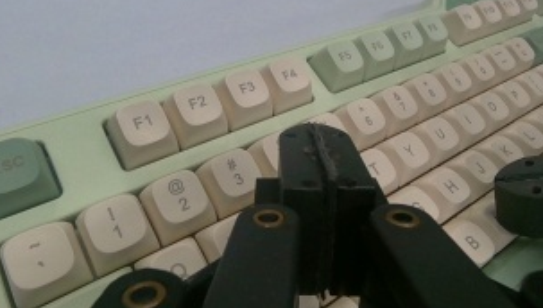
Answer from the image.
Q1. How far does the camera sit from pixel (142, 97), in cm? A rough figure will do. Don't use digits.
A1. thirteen centimetres

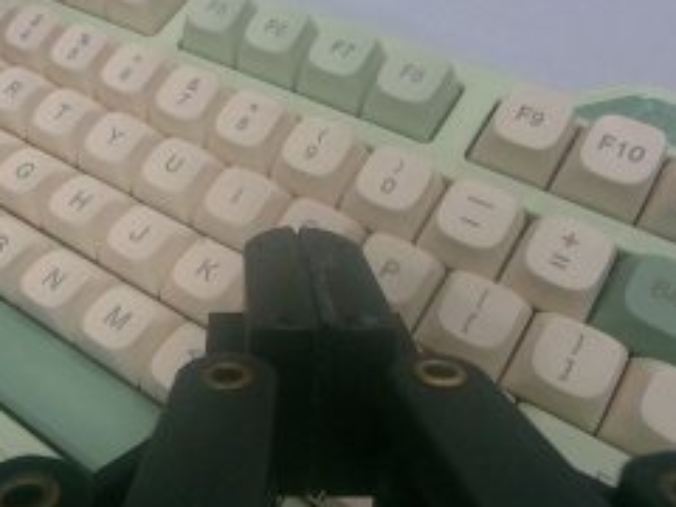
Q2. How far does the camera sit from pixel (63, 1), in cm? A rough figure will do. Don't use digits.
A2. eighteen centimetres

